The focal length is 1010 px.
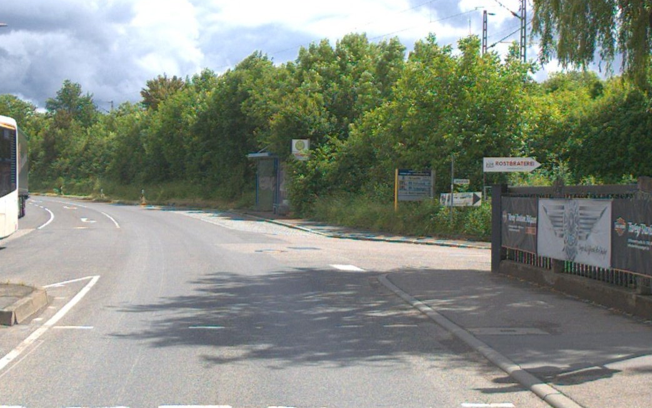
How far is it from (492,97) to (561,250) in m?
22.9

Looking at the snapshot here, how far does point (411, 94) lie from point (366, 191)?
6366 millimetres

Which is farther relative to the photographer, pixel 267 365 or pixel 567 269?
pixel 567 269

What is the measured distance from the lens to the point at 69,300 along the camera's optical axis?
1302 centimetres

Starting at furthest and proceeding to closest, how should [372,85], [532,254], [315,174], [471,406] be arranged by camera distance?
[315,174]
[372,85]
[532,254]
[471,406]

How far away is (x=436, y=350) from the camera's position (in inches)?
367

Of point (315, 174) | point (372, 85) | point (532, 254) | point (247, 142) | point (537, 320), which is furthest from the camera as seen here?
point (247, 142)

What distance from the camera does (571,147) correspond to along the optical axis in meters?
37.1

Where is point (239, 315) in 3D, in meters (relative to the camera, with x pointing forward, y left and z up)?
(11.69, 1.00, -1.23)

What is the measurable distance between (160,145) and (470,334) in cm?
7013

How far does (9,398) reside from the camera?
23.4 ft

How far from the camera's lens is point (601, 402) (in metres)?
6.99

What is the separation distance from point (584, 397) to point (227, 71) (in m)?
58.3

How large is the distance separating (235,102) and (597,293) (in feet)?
162

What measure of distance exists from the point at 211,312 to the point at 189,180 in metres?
61.8

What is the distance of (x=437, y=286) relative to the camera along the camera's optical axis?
48.1ft

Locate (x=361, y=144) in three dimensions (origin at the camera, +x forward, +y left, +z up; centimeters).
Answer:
(4146, -143, 232)

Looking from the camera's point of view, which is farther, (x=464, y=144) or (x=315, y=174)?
(x=315, y=174)

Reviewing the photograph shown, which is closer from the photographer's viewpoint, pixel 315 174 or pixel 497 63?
pixel 497 63

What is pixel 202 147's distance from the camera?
62.9 m

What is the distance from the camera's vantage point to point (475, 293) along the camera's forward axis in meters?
13.6

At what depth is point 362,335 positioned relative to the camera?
10234mm

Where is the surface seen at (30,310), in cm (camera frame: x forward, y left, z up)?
(1119, 330, -113)
